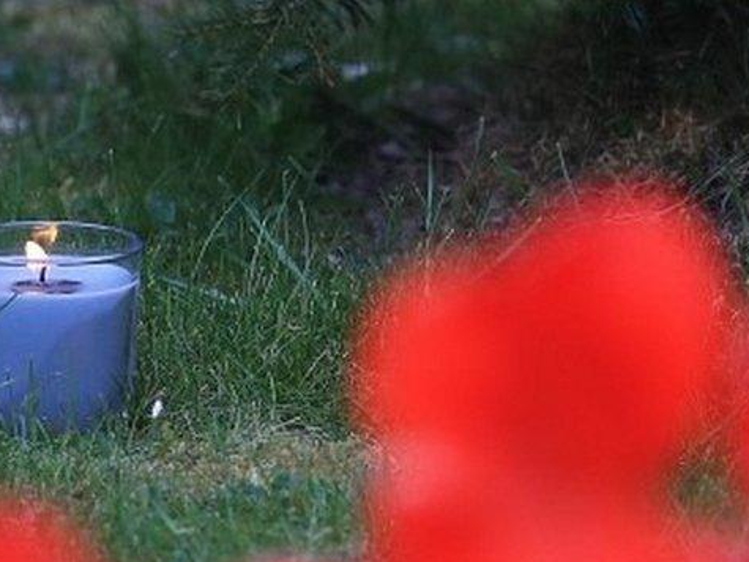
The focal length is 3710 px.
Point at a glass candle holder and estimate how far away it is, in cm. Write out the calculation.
Position in the image: (41, 322)
Endpoints: (27, 431), (54, 221)
Size in the image = √((54 − 27)² + (431 − 221)²) = 212 px
Physical size ≈ 8.7 cm
Distance = focal length × physical size ÷ size in the image = 3710 × 8.7 ÷ 212 = 152.2 cm
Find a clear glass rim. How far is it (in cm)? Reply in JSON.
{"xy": [27, 226], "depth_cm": 158.1}
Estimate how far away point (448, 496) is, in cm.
116.4
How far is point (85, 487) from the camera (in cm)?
140.1
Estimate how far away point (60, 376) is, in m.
1.515
